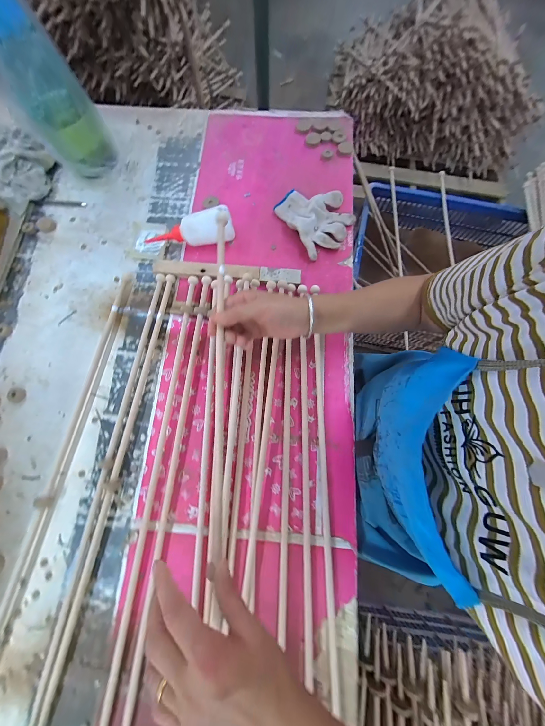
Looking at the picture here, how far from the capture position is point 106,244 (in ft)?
1.72

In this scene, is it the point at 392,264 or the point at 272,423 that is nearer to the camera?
the point at 272,423

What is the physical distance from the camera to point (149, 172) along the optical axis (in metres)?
0.56

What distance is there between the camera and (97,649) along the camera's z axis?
0.35 m

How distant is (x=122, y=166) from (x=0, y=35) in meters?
0.22

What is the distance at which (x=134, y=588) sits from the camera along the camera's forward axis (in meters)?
0.37

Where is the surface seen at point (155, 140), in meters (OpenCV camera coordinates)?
(-0.287, -0.545, 0.601)

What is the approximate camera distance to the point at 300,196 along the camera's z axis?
0.52 meters

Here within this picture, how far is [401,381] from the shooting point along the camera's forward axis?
31.5cm

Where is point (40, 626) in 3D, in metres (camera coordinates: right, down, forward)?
(-0.336, 0.383, 0.357)

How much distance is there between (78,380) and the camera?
45.4 centimetres

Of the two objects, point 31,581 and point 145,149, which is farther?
point 145,149

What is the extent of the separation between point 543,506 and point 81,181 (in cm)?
89.1

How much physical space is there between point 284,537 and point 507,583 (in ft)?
0.92

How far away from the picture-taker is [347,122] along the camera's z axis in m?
0.58

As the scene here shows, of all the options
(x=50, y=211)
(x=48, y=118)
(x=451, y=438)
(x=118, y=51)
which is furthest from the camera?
(x=118, y=51)

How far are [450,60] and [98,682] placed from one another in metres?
1.96

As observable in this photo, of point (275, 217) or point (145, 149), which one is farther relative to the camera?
point (145, 149)

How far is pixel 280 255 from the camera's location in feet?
1.69

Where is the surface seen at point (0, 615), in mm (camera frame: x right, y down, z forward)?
(-399, 371, 361)

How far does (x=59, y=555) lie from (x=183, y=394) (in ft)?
0.98

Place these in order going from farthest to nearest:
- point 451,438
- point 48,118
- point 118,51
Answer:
point 118,51 → point 48,118 → point 451,438

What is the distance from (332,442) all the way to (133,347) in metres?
0.41
